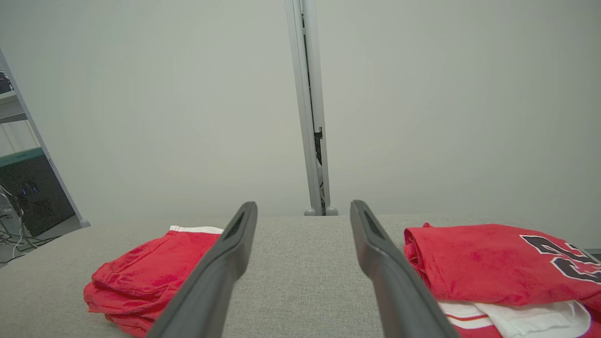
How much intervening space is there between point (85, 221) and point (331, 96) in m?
1.062

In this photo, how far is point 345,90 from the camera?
0.637m

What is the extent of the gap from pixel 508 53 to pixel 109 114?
3.747 ft

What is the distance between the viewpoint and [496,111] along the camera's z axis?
1.911 feet

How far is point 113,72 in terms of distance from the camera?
2.232 ft

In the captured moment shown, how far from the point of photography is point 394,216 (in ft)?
1.435

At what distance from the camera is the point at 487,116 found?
1.938 feet

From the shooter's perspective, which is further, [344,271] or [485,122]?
[485,122]

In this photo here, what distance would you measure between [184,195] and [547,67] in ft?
3.612

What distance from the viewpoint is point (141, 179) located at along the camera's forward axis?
81.5 centimetres

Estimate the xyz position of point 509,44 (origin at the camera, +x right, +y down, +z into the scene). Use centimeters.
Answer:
(50.3, -34.1, 52.6)

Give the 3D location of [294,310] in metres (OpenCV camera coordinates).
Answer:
(-0.006, 0.139, 0.258)

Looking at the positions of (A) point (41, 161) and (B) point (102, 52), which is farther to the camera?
(A) point (41, 161)

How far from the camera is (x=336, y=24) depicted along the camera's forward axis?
584mm

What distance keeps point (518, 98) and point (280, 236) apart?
2.246ft

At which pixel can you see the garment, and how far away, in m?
[145,277], 0.264 m

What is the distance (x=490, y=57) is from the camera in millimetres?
543

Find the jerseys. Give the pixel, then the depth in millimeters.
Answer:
(507, 272), 233 millimeters

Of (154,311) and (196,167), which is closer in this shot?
(154,311)
